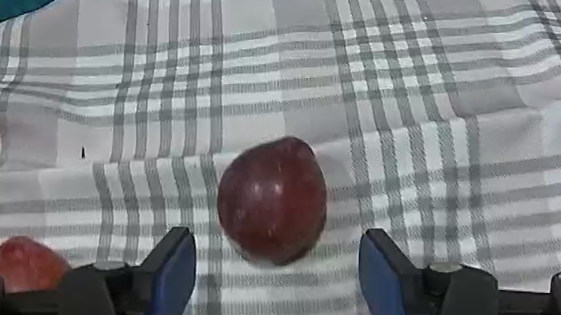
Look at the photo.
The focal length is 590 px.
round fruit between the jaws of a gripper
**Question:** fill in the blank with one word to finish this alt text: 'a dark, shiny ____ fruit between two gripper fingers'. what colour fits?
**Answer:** red

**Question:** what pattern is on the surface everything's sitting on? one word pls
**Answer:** plaid

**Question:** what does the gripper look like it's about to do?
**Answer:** it looks like it's lining up to pick up the dark round fruit between its fingers.

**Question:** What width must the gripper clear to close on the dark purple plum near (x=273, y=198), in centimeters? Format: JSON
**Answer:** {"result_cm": 3.9}

